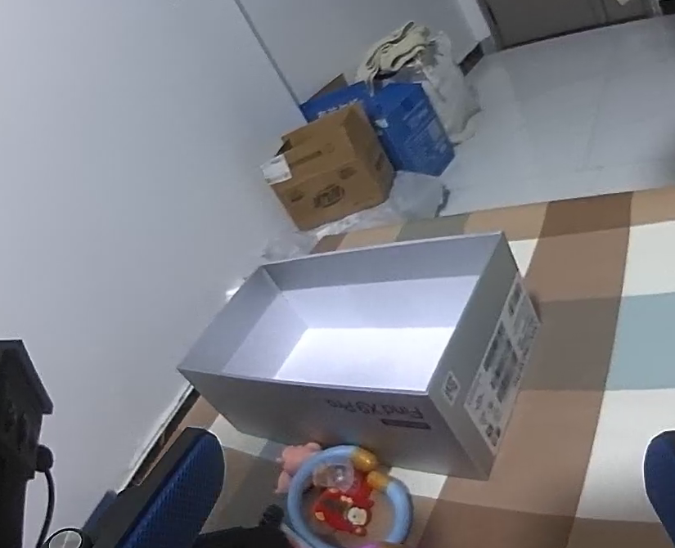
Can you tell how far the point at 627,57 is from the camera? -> 1.54 metres from the camera.
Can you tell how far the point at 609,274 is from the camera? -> 0.25 metres from the camera.
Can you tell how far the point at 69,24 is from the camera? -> 0.94 metres from the camera.
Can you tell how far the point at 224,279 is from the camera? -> 1.25 metres from the camera.
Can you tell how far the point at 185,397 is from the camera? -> 1.12 metres from the camera.
